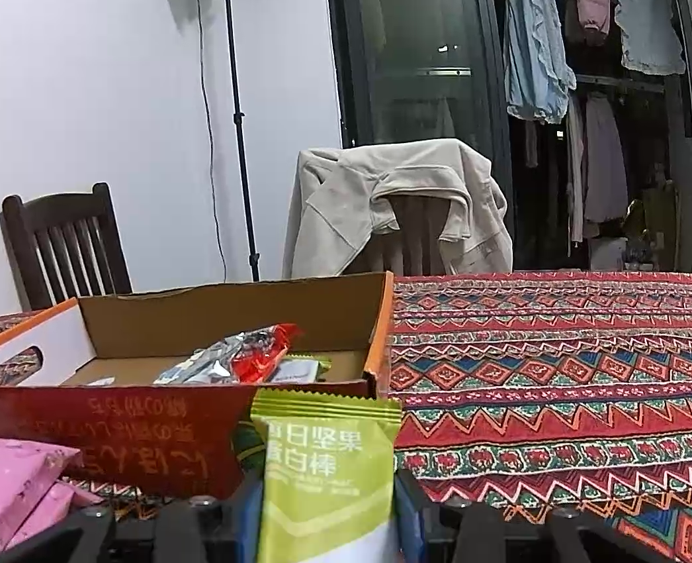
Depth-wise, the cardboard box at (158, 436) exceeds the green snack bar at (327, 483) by 0.108 m.
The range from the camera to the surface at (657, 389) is 0.315 m.
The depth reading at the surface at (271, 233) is 1.937 m.
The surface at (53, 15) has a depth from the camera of 0.985 m.
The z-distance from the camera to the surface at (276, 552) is 0.098 m.
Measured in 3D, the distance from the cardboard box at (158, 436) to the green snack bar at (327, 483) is 0.143 m.
